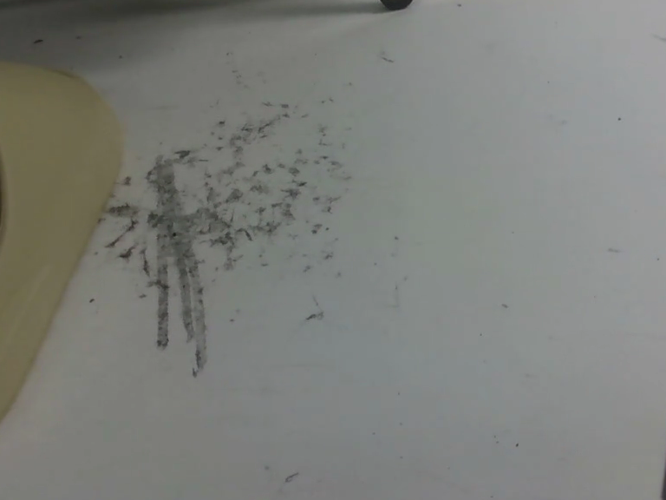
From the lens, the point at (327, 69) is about 452mm away.
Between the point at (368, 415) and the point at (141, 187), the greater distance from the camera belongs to the point at (141, 187).
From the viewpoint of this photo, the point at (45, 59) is 512mm away.
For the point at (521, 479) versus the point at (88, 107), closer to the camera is the point at (521, 479).
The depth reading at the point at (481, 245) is 326mm.
